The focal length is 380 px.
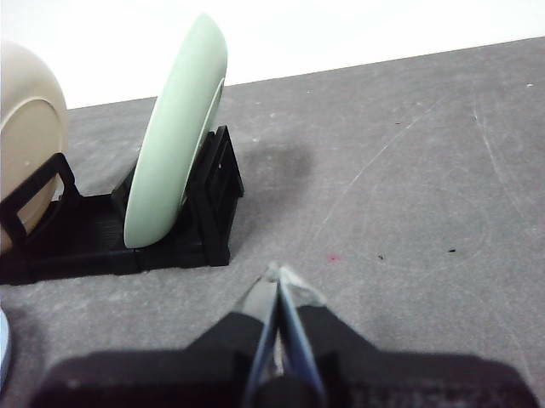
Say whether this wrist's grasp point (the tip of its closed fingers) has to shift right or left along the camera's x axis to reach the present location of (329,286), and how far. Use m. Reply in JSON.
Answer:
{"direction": "right", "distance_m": 0.037}

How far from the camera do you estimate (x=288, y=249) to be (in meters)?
0.33

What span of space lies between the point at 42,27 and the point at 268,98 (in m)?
0.46

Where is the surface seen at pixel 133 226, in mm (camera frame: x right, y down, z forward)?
(-100, 16, 263)

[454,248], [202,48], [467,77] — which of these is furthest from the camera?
[467,77]

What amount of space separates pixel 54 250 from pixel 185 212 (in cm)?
15.4

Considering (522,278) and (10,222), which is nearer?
(522,278)

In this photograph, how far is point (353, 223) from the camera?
1.122 feet

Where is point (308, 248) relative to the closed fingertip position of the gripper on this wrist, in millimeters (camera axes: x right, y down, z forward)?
(25, 13, 190)

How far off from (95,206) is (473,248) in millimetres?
373

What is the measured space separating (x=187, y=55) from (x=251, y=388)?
0.718 feet

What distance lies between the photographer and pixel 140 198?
0.24 metres

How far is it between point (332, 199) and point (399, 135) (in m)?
0.15

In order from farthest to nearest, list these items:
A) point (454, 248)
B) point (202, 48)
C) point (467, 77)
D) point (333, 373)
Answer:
point (467, 77)
point (454, 248)
point (202, 48)
point (333, 373)

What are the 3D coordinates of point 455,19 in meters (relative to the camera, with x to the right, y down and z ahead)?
(0.307, -0.321, 0.674)

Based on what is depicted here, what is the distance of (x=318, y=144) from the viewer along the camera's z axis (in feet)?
1.58

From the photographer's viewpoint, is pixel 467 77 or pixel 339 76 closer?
pixel 467 77

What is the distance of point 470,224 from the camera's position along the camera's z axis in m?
0.31

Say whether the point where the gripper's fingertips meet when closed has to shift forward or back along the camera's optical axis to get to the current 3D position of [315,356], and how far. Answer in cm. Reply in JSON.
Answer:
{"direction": "back", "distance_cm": 5.8}

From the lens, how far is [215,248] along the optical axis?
1.041ft

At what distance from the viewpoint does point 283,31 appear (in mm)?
703

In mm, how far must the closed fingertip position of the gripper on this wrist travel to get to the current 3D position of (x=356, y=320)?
143

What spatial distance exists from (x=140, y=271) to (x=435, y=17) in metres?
0.65

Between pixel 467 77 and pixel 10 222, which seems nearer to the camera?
pixel 10 222

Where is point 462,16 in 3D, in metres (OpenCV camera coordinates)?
(0.319, -0.325, 0.670)

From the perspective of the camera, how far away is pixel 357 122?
516 mm

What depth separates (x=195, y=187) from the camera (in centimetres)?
28.5
